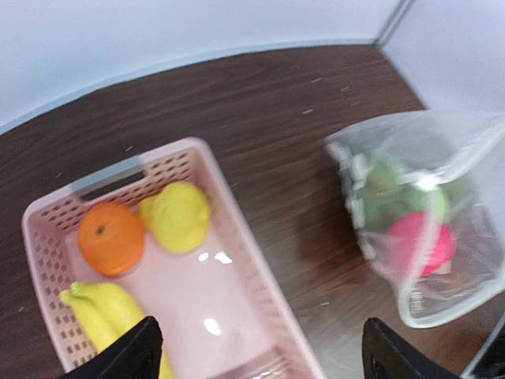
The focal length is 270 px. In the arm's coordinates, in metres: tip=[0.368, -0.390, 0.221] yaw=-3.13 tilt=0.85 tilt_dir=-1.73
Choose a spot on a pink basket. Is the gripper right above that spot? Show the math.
Pink basket: pixel (215, 299)
Spot straight below the gripper: (226, 315)
Offset right in the picture ≈ -0.014 m
Offset up in the picture ≈ 0.018 m
Picture right, in the arm's axes = (cos(yaw), sin(yaw)) = (cos(-3.13), sin(-3.13)) = (-1.000, -0.012)
Picture up, in the arm's axes = (-sin(yaw), cos(yaw)) = (0.012, -1.000)
Move = offset right × picture right + offset up × picture up = -0.014 × (-1.000, -0.012) + 0.018 × (0.012, -1.000) = (0.014, -0.018) m
New position = tip + move = (0.368, -0.390) + (0.014, -0.018) = (0.382, -0.408) m
Length of the move = √(0.014² + (-0.018)²) = 0.023 m
Lined up (within 0.02 m)? 0.023 ≥ 0.02, so no
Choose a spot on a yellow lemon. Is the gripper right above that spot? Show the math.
Yellow lemon: pixel (176, 215)
Spot straight below the gripper: (226, 315)
Offset right in the picture ≈ -0.058 m
Offset up in the picture ≈ 0.095 m
Picture right, in the arm's axes = (cos(yaw), sin(yaw)) = (cos(-3.13), sin(-3.13)) = (-1.000, -0.012)
Picture up, in the arm's axes = (-sin(yaw), cos(yaw)) = (0.012, -1.000)
Move = offset right × picture right + offset up × picture up = -0.058 × (-1.000, -0.012) + 0.095 × (0.012, -1.000) = (0.059, -0.094) m
New position = tip + move = (0.368, -0.390) + (0.059, -0.094) = (0.427, -0.484) m
Length of the move = √(0.059² + (-0.094)²) = 0.111 m
Lined up (within 0.02 m)? 0.111 ≥ 0.02, so no
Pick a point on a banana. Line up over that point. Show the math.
Banana: pixel (99, 331)
Spot straight below the gripper: (226, 315)
Offset right in the picture ≈ -0.135 m
Offset up in the picture ≈ -0.029 m
Picture right, in the arm's axes = (cos(yaw), sin(yaw)) = (cos(-3.13), sin(-3.13)) = (-1.000, -0.012)
Picture up, in the arm's axes = (-sin(yaw), cos(yaw)) = (0.012, -1.000)
Move = offset right × picture right + offset up × picture up = -0.135 × (-1.000, -0.012) + (-0.029) × (0.012, -1.000) = (0.135, 0.031) m
New position = tip + move = (0.368, -0.390) + (0.135, 0.031) = (0.503, -0.359) m
Length of the move = √(0.135² + 0.031²) = 0.139 m
Lined up before moving (within 0.02 m)? 0.139 ≥ 0.02, so no
